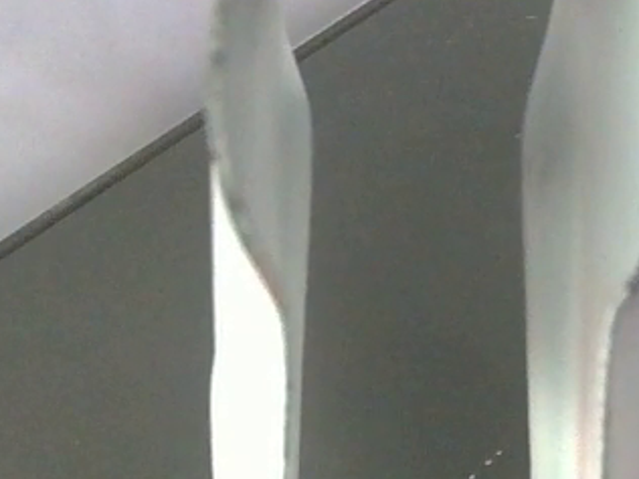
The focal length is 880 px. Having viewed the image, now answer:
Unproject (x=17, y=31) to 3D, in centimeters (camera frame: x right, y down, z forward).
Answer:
(-15.1, -10.5, 46.2)

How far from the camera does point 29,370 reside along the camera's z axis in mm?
400

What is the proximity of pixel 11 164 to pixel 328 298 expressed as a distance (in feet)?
0.660

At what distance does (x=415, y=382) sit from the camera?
34.9cm

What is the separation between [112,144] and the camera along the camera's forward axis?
1.692ft

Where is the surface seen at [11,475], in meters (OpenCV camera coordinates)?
(-0.124, 0.096, 0.363)

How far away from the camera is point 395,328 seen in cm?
37.0

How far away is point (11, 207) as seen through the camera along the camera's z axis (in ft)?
1.605

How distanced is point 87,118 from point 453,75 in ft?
0.667

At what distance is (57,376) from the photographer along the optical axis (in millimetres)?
394

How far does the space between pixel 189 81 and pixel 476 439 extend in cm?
30.0

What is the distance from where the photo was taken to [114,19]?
49.1 centimetres

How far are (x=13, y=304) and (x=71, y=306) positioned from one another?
0.032 meters

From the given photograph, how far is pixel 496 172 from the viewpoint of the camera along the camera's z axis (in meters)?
0.420

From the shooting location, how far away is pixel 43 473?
0.361 m

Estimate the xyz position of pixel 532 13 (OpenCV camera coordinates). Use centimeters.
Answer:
(12.4, -13.1, 50.3)
